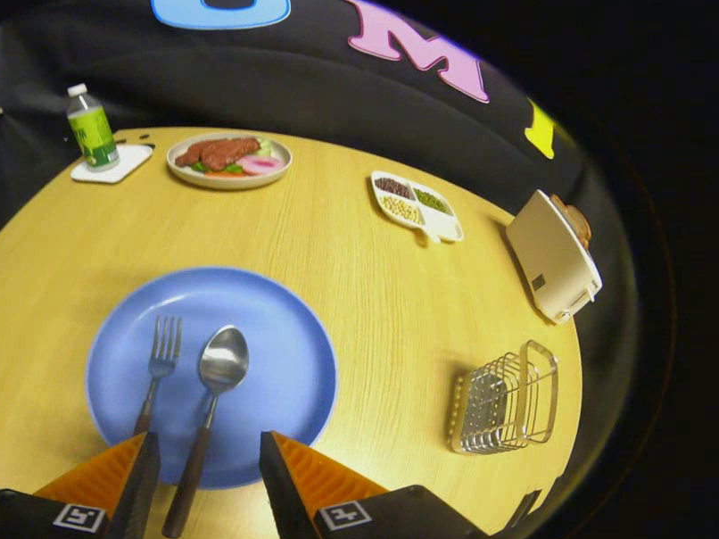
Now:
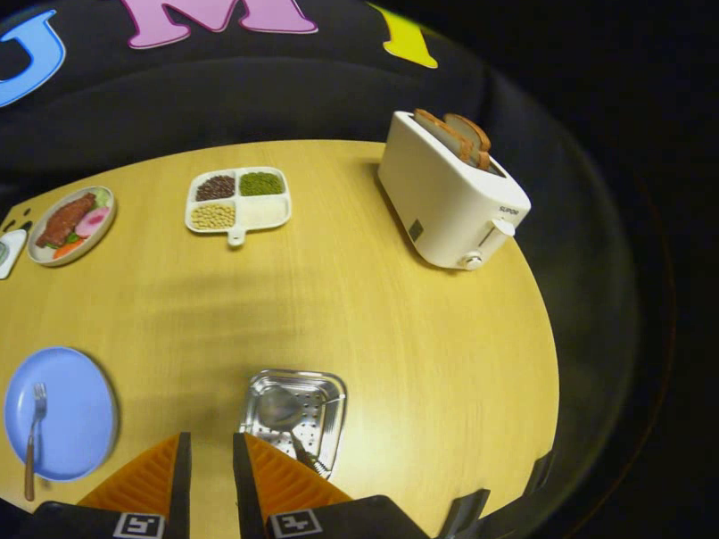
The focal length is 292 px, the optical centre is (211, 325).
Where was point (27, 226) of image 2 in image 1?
[150, 145]
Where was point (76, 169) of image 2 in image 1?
[221, 118]
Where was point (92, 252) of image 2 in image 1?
[261, 189]
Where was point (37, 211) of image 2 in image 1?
[165, 138]
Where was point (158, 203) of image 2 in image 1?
[331, 177]
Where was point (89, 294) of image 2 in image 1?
[263, 229]
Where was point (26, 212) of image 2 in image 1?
[143, 137]
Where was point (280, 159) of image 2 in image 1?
[435, 187]
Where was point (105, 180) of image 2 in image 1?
[259, 137]
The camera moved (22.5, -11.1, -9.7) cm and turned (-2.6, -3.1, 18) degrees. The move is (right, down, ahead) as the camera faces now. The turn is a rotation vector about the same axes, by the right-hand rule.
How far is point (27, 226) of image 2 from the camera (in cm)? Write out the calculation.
Match in image 1: (150, 145)
Lens distortion: too large to triangulate
Estimated depth ≈ 58.1 cm
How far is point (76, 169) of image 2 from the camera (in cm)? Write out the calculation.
Match in image 1: (221, 118)
Lens distortion: too large to triangulate
Estimated depth ≈ 58.8 cm
